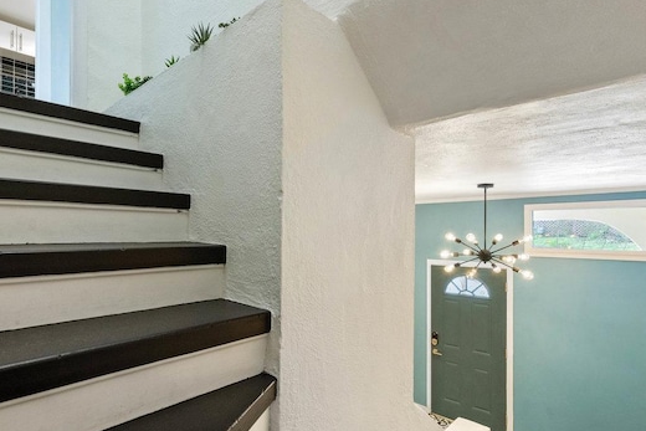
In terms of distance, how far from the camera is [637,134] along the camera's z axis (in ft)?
5.45

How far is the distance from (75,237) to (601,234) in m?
4.81

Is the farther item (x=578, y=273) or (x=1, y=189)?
(x=578, y=273)

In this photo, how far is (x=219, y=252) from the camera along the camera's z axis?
1143 mm

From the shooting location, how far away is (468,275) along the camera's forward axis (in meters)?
3.85

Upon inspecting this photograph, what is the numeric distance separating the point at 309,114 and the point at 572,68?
711mm

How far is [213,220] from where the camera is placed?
124 centimetres

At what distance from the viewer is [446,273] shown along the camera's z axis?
5.10m

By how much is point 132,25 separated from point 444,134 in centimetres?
288

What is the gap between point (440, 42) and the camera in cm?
112

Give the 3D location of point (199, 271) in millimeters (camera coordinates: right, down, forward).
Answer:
(-401, 181, 1118)

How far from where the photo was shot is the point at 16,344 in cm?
67

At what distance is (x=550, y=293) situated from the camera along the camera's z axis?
4277 mm

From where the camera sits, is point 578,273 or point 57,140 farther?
point 578,273

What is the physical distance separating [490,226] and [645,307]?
164cm

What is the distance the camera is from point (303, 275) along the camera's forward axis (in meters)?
1.02

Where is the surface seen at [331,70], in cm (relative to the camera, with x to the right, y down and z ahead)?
(2, -46, 115)

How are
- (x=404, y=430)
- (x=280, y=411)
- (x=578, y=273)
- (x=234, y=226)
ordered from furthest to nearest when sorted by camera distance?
1. (x=578, y=273)
2. (x=404, y=430)
3. (x=234, y=226)
4. (x=280, y=411)

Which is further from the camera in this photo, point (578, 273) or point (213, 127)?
point (578, 273)

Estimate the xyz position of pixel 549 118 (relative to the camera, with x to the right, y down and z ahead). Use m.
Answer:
(0.82, -0.35, 1.39)

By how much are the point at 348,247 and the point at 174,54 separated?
90.6 inches

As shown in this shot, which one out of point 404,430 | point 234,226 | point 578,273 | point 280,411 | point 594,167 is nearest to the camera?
point 280,411

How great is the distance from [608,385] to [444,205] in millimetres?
2626
